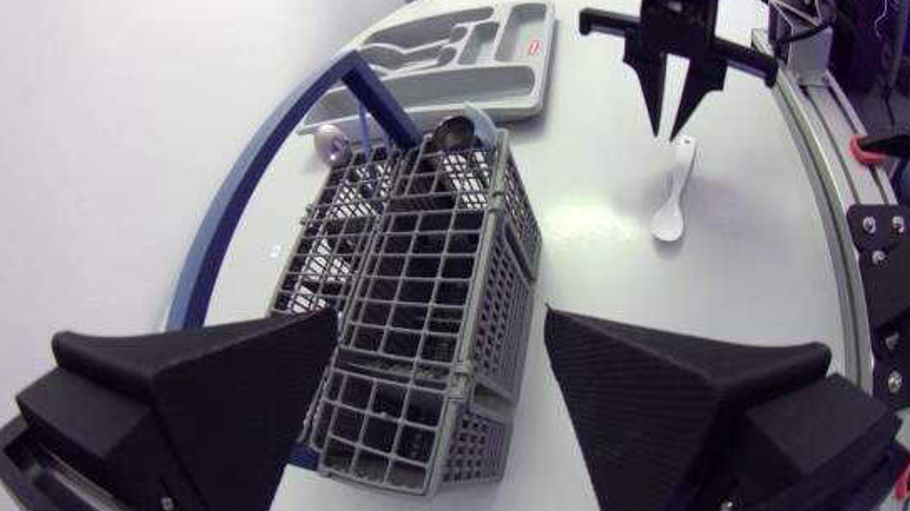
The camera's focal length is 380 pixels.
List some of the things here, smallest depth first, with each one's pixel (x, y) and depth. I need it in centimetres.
blue frame: [196, 284], 11.3 cm
metal spoon: [455, 132], 22.8 cm
white plastic spoon: [668, 226], 27.5 cm
metal spoon: [333, 146], 28.5 cm
gray cutlery tray: [495, 59], 45.5 cm

